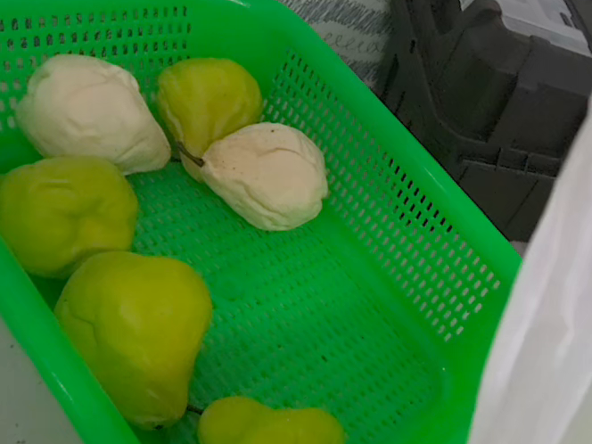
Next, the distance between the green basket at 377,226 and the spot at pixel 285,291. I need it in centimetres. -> 8.2cm
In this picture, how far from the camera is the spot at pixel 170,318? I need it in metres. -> 0.347m
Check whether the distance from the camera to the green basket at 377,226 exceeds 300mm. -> yep
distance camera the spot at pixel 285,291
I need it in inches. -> 17.5in
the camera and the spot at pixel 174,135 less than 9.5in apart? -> nope
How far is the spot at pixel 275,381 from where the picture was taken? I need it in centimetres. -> 40.0cm
